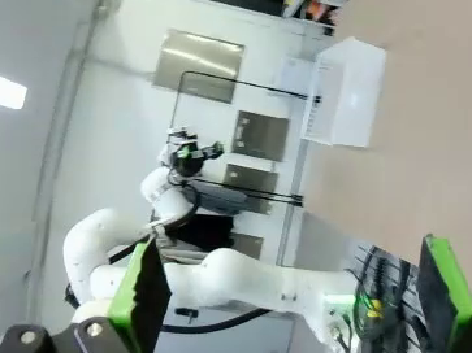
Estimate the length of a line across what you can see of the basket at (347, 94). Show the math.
Actual size ≈ 19.9 cm
Edge pixels: (335, 145), (356, 39)
Size in the image = sqrt((356 - 335)^2 + (145 - 39)^2) = 108 px
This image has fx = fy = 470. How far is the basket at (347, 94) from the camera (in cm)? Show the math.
Depth = focal length * actual size / size in the image = 470 * 19.9 / 108 = 86.6 cm
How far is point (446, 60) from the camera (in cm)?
64.3
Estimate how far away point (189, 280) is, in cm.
97.3
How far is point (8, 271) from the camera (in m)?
3.115
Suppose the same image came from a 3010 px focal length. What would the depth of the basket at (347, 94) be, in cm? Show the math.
Depth = focal length * actual size / size in the image = 3010 * 19.9 / 108 = 554.6 cm
